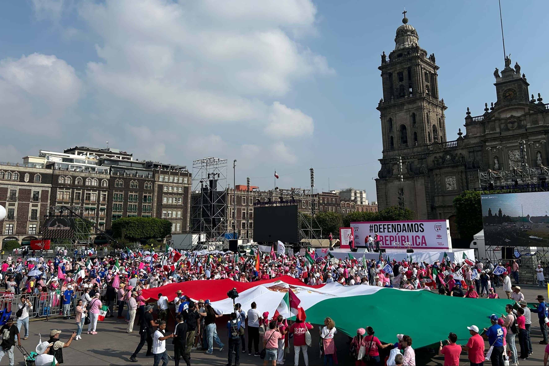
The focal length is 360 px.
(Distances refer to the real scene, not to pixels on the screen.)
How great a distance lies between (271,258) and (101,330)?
17518mm

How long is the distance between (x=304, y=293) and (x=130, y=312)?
21.3 ft

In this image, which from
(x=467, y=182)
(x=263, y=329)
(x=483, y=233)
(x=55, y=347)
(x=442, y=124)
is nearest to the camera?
(x=55, y=347)

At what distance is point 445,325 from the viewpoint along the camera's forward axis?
33.0 feet

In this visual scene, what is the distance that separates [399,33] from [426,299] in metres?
78.3

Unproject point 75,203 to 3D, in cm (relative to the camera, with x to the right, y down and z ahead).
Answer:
(-4007, 417, 7306)

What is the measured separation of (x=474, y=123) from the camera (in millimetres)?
64750

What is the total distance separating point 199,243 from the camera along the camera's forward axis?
5238cm

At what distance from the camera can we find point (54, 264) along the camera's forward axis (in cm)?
2653

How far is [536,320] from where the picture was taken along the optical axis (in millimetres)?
14641

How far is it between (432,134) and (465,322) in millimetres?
69272

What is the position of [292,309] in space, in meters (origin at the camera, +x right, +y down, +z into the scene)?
(0.60, 4.11, 11.76)

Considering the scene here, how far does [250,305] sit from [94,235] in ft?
222

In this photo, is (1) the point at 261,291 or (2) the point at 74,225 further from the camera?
(2) the point at 74,225

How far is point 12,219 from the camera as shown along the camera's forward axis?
66.2 m

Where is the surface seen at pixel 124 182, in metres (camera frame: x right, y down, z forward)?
(-32.85, -0.15, 79.56)

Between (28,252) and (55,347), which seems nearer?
(55,347)

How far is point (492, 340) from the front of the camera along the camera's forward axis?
916cm

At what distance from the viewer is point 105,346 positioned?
11781 millimetres

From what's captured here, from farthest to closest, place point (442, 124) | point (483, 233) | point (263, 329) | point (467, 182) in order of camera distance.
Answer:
point (442, 124), point (467, 182), point (483, 233), point (263, 329)

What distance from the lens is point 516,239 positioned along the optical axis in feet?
96.1

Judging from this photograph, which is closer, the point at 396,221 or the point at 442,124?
the point at 396,221

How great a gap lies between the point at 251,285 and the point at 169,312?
376cm
